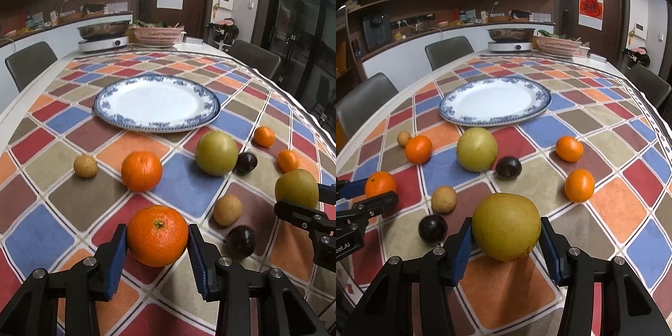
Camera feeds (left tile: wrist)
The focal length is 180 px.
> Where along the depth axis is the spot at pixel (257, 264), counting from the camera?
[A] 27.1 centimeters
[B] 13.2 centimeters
B
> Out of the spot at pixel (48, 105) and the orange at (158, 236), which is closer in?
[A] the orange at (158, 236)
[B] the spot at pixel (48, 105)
A
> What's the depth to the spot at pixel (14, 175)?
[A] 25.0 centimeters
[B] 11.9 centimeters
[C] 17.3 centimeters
C
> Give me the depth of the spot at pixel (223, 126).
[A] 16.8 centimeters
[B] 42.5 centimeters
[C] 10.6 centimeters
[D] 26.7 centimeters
D
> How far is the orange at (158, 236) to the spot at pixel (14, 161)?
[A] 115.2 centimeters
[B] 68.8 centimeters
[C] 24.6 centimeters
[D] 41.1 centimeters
C
